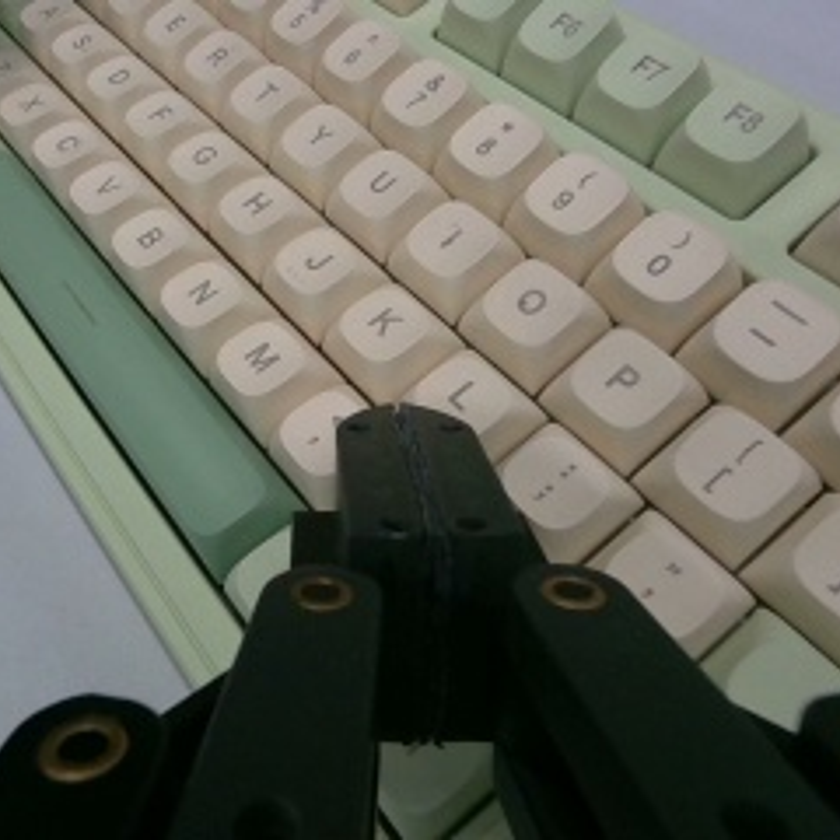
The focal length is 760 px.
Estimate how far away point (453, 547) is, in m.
0.070
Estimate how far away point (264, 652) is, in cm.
5.9
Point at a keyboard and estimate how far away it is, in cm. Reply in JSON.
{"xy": [278, 215], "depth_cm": 14.1}
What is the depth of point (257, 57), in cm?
16.3
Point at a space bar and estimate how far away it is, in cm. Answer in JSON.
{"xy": [222, 491], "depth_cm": 11.8}
